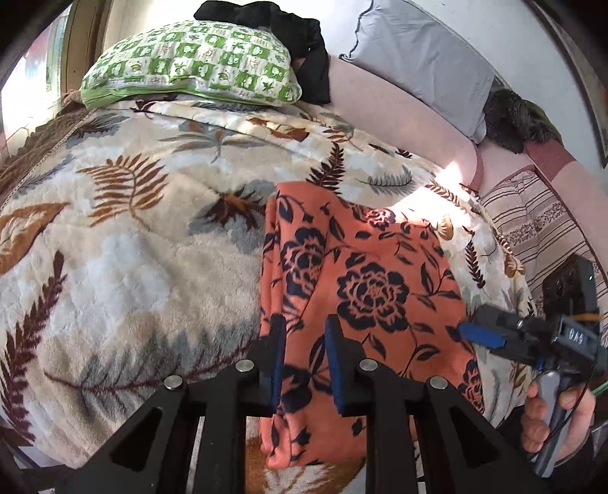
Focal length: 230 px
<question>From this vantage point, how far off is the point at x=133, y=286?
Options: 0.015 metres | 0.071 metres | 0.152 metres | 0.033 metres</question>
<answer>0.152 metres</answer>
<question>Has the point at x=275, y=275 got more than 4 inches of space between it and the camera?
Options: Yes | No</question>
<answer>Yes</answer>
